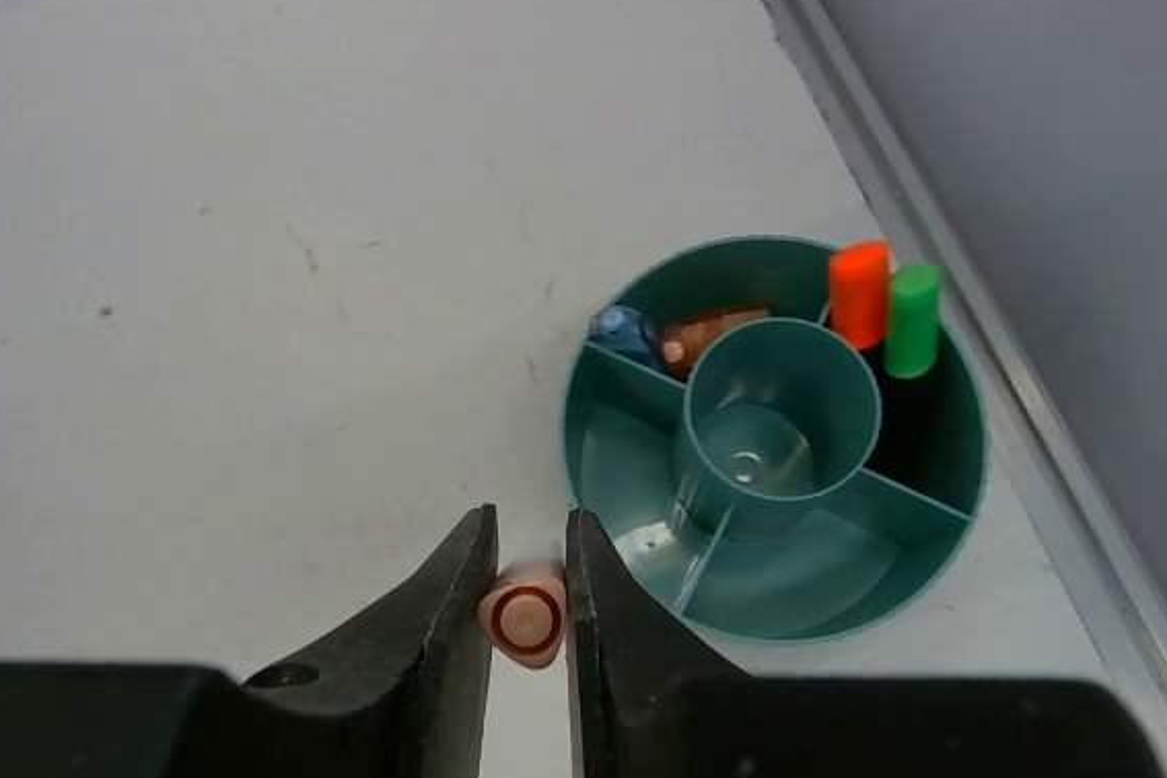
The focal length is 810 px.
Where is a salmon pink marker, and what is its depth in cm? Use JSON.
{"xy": [525, 618], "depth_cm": 11.3}
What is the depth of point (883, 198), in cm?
41.8
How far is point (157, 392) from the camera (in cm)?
40.8
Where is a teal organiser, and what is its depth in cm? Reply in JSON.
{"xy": [793, 632], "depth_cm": 32.2}
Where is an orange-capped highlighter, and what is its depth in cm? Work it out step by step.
Pixel: (859, 287)
Edges: (830, 295), (888, 295)
Span in the image = 888 - 830 = 58 px
Real span: about 2.0 cm
Depth = focal length * real span / span in the image = 810 * 2.0 / 58 = 27.9 cm
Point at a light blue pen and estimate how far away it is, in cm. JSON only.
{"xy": [622, 326], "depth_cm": 28.1}
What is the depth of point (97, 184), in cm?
44.2
